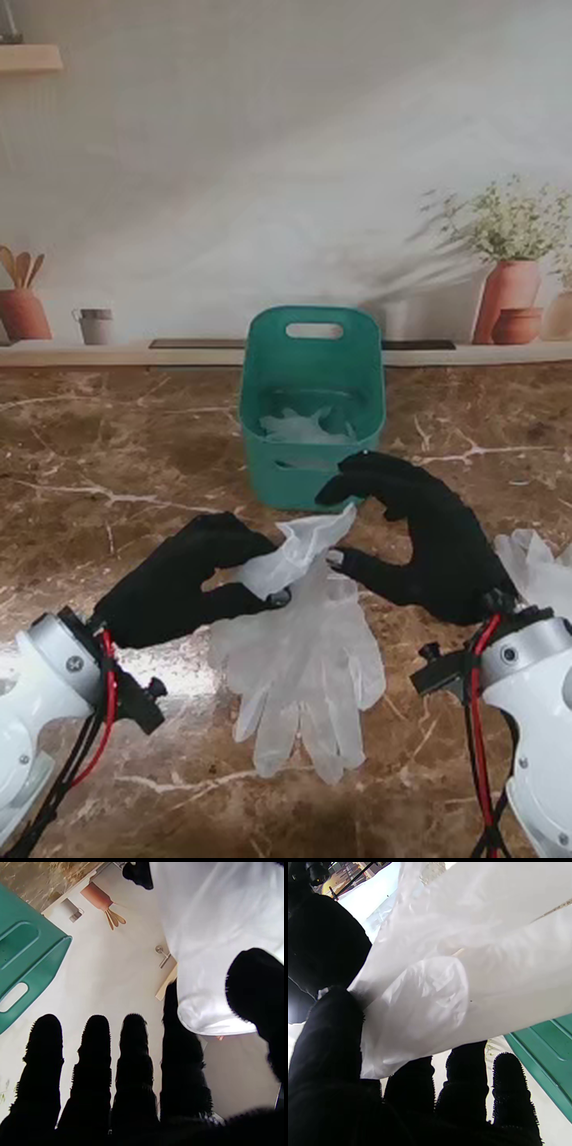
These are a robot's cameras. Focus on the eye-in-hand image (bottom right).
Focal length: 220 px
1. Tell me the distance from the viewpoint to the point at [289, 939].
0.159 m
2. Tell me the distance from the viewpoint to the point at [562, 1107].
0.451 m
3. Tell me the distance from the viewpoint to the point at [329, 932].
0.186 m
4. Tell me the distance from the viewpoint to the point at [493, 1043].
0.723 m
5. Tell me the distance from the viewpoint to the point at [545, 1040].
0.289 m
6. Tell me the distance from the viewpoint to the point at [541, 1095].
0.599 m
